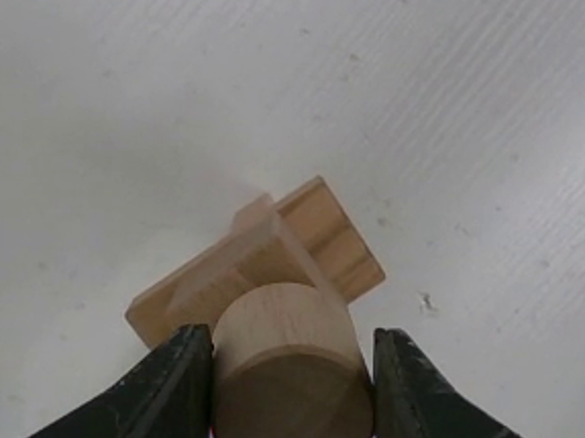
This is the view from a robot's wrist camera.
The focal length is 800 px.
Estimate depth: the spot at pixel x=480, y=92. Report lengths in cm.
27.7 cm
Which is at a greater distance from the camera, the spot at pixel x=251, y=70 or the spot at pixel x=245, y=251?
the spot at pixel x=251, y=70
Which has the lower depth value, the spot at pixel x=347, y=436 or the spot at pixel x=64, y=88?
the spot at pixel x=347, y=436
From where this photo was taken, how far away is the spot at pixel x=465, y=212, in cm?
28.5 cm
Less than 15 cm from the camera: is that where the spot at pixel x=39, y=306 is?
no
How far are the spot at pixel x=251, y=70 and the spot at pixel x=465, y=212 from each other, in cm?
9.1 cm
